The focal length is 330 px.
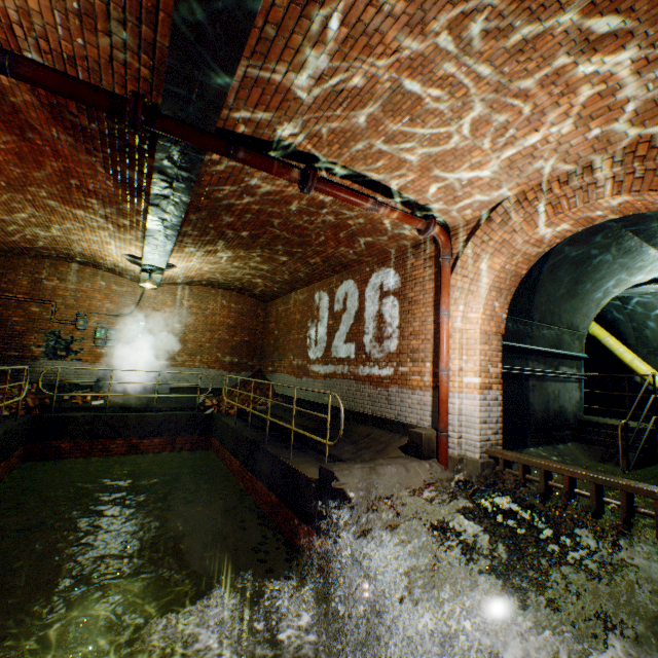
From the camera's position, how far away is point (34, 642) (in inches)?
291

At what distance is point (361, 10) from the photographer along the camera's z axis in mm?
2736

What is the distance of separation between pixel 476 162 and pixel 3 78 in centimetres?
594

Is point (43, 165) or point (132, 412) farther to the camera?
point (132, 412)

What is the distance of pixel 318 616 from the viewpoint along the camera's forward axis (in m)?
4.56

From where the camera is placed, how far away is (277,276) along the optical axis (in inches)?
434

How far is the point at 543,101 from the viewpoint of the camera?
11.9 feet

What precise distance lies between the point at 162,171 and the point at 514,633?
6.45 m

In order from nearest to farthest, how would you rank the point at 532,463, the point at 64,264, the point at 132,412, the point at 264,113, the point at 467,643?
the point at 467,643
the point at 264,113
the point at 532,463
the point at 132,412
the point at 64,264

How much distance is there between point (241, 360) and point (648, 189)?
12939 mm

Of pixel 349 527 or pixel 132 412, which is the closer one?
pixel 349 527

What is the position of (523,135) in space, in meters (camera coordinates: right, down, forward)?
(2.42, -2.41, 4.09)

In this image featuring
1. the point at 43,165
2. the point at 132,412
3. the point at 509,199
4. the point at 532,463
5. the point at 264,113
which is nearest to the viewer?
the point at 264,113

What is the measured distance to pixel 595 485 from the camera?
412 cm

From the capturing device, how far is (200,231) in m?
7.36

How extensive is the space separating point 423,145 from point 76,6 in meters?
3.85

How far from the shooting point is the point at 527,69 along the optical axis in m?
3.32

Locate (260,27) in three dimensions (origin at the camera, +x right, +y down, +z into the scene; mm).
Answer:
(-574, -2531, 2760)

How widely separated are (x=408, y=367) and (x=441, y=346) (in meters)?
1.22

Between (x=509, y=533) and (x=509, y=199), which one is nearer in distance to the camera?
(x=509, y=533)

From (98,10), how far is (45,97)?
6.05ft

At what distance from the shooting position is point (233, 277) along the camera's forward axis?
1182cm

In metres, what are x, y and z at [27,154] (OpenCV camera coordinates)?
(-4.81, -2.78, 5.24)
